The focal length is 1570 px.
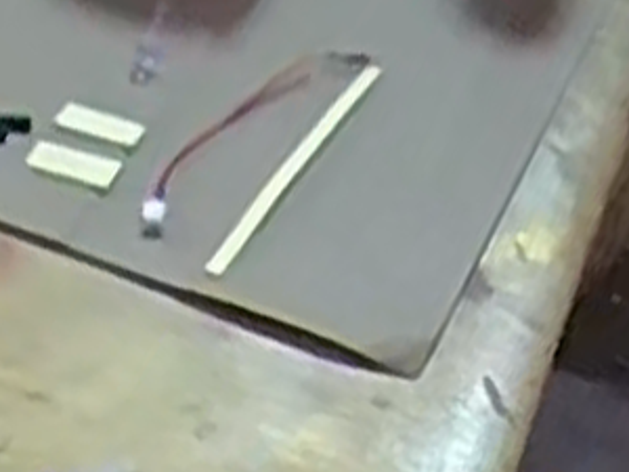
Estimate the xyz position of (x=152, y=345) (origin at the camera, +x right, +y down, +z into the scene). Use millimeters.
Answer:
(-45, 30, 430)

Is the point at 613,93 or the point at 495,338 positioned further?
the point at 613,93

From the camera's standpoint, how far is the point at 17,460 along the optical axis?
1.308ft

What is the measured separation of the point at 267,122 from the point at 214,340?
0.260ft

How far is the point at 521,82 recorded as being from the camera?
0.516 m

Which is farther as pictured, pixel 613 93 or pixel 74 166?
pixel 613 93

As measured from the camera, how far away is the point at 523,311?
0.447m

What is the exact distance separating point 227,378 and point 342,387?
0.103ft

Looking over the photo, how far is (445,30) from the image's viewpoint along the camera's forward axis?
542 mm

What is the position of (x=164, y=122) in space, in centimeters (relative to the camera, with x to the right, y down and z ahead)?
(-4.6, -3.5, 48.3)

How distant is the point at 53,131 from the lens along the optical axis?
483 millimetres

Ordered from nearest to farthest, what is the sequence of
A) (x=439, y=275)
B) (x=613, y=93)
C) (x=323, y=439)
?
(x=323, y=439), (x=439, y=275), (x=613, y=93)

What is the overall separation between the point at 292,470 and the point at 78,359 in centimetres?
6.8

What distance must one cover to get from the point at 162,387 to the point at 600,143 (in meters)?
0.177

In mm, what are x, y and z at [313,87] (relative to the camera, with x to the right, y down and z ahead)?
(-1, -47, 502)

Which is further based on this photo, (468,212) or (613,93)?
(613,93)

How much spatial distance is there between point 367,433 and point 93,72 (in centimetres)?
15.8

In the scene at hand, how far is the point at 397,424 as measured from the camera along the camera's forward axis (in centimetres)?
41.8

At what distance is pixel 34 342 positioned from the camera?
429 mm

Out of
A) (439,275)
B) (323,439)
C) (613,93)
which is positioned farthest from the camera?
(613,93)

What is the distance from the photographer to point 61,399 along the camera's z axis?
415mm

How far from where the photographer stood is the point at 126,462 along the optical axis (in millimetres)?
403

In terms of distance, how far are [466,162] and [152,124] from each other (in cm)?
9.7
